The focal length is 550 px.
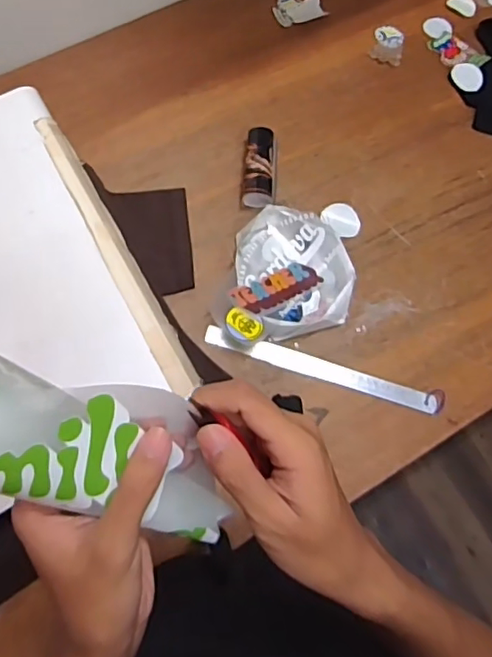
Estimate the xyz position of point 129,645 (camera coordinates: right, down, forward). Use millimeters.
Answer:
(-65, 162, 330)

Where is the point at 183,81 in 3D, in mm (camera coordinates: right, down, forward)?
(-114, -459, 939)

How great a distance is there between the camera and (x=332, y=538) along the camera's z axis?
326 mm

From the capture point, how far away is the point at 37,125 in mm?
702

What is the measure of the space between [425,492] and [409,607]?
1.316 meters

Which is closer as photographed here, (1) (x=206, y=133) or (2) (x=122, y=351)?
(2) (x=122, y=351)

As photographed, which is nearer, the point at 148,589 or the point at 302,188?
the point at 148,589

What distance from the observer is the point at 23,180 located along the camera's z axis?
68.0 centimetres

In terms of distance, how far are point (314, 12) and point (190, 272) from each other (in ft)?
1.977

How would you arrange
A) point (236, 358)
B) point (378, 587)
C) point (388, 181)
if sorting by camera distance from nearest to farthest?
point (378, 587)
point (236, 358)
point (388, 181)

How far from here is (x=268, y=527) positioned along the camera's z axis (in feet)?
1.039

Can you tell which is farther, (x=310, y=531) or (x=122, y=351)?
(x=122, y=351)

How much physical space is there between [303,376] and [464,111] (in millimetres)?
573

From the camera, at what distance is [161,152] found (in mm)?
908

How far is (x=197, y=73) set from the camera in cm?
94.6

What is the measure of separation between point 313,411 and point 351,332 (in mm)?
135

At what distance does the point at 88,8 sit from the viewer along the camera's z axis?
0.944 m

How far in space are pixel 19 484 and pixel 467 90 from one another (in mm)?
1017

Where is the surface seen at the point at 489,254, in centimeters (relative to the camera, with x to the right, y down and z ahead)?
(38.2, -12.9, 92.5)

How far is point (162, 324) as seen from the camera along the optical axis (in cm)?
67.7

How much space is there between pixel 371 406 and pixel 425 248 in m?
0.272

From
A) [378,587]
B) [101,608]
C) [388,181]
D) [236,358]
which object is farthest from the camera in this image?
[388,181]

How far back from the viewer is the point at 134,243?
83.3cm
